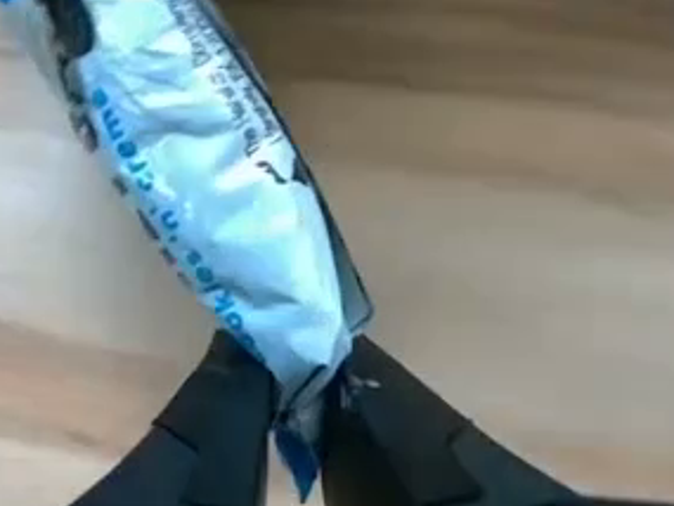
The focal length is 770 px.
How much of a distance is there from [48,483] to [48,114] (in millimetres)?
68

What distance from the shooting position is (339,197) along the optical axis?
4.45 inches

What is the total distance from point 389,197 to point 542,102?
24 mm

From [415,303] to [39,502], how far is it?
7.8 cm

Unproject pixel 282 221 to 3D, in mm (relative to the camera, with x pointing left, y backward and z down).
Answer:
(6, -87, -4)

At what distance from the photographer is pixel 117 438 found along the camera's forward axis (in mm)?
130

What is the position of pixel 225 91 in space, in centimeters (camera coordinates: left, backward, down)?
(1.3, -8.7, -1.9)

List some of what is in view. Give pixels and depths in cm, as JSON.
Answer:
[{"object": "blue-white wrapped candy", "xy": [178, 166], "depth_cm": 8.7}]

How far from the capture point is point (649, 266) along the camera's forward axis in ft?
0.373

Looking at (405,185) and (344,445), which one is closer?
(344,445)

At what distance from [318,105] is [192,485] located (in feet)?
0.204

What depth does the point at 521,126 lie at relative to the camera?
10.8cm

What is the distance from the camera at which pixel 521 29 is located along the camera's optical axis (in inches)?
4.09

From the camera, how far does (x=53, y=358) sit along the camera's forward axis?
0.126m

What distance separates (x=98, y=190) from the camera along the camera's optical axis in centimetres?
11.5

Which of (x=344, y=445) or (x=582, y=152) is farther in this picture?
(x=582, y=152)

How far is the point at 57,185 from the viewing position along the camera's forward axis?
0.379 feet

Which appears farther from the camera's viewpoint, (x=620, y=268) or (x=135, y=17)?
(x=620, y=268)
